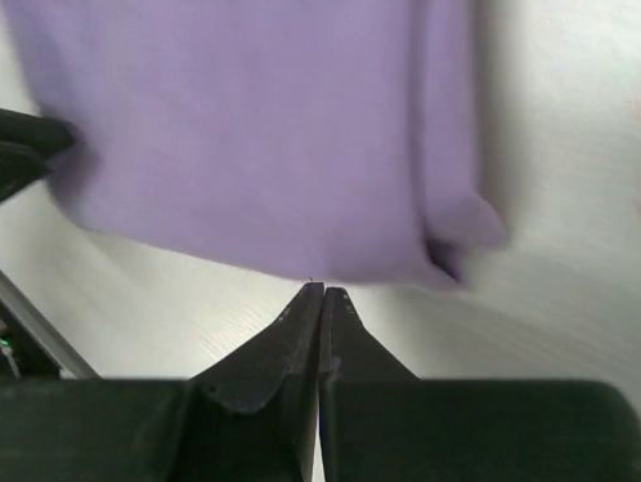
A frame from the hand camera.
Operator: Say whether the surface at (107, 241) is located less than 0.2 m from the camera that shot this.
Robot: no
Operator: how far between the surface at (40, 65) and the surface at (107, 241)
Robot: My estimate is 0.108 m.
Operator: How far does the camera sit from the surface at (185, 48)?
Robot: It's about 0.203 m away.
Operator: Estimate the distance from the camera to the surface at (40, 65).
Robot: The camera is 0.295 m from the surface at (40, 65).
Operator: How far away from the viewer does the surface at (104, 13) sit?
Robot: Roughly 0.235 m.
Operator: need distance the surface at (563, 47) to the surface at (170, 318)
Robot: Close to 0.243 m.
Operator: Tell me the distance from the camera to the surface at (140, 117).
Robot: Approximately 0.242 m.
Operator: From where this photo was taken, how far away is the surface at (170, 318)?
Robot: Looks like 0.291 m.
